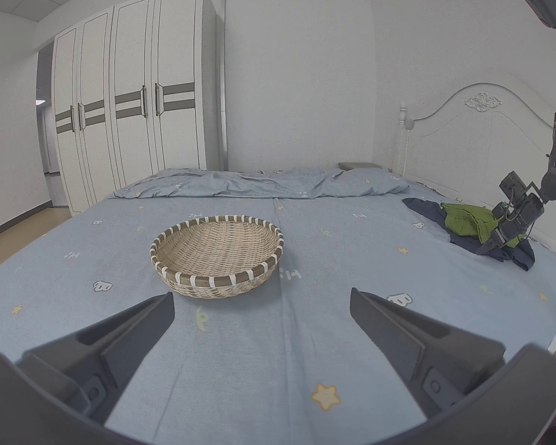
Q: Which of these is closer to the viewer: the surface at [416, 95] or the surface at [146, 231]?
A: The nearer one is the surface at [146, 231].
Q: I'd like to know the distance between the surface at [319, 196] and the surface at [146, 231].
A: The distance is about 728 mm.
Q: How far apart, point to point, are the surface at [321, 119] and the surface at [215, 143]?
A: 1049 mm or so.
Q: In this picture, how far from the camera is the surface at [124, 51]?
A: It's 834 mm away.
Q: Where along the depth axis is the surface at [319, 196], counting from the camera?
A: Approximately 895 mm.
